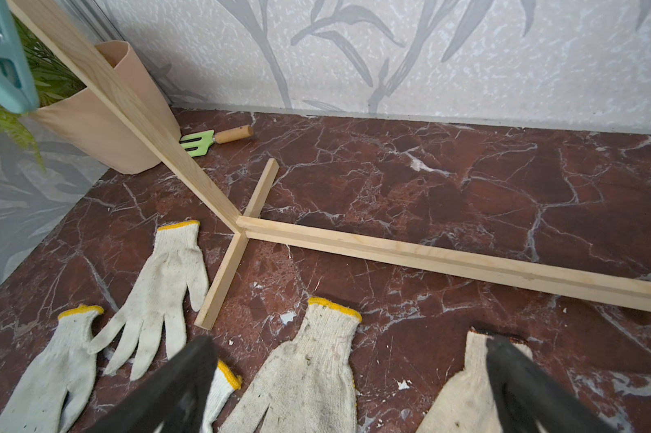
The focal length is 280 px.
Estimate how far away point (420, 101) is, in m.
0.530
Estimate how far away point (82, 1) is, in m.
0.570
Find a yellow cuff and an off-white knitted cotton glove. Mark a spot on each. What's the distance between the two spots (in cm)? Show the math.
Yellow cuff: pixel (319, 301), depth ≈ 35.0 cm
Off-white knitted cotton glove: pixel (58, 376), depth ≈ 36.4 cm
Offset in the image plane ≈ 36.0 cm
Depth offset = 36.4 - 35.0 = 1.4 cm
Distance = √(offset in the image plane² + depth offset²) = √(36.0² + 1.4²) = 36.0 cm
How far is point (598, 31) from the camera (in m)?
0.373
